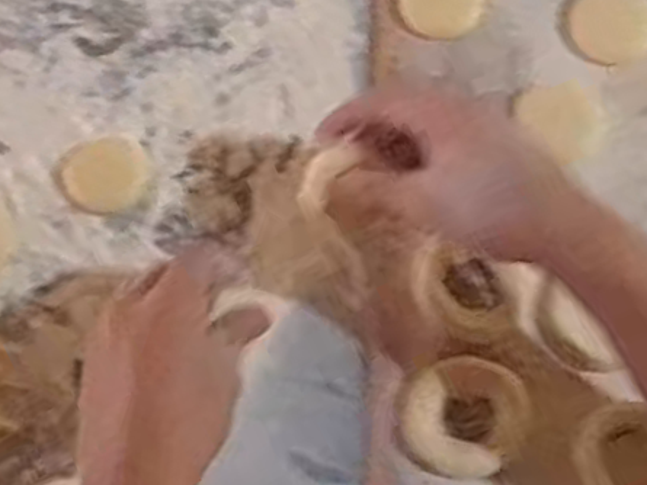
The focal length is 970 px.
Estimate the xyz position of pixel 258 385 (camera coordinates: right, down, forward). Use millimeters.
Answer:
(-38, 80, 557)

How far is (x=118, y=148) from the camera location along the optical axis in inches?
23.19

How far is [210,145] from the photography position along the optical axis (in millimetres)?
592

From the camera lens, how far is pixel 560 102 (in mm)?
583

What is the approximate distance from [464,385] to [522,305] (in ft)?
0.184

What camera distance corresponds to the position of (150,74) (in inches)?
23.77

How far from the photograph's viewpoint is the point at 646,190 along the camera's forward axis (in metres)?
0.578

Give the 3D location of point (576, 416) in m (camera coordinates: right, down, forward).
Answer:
(0.135, 0.092, 0.543)

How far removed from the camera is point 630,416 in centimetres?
53.9

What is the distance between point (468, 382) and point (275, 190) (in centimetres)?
15.9

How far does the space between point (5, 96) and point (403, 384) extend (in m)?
0.301

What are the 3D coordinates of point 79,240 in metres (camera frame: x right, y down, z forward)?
(-0.148, -0.002, 0.577)

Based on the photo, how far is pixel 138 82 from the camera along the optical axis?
60.2 centimetres

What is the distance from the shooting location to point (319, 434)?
54.9cm

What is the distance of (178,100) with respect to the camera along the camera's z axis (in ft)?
1.963

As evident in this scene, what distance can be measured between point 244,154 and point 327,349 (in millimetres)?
129
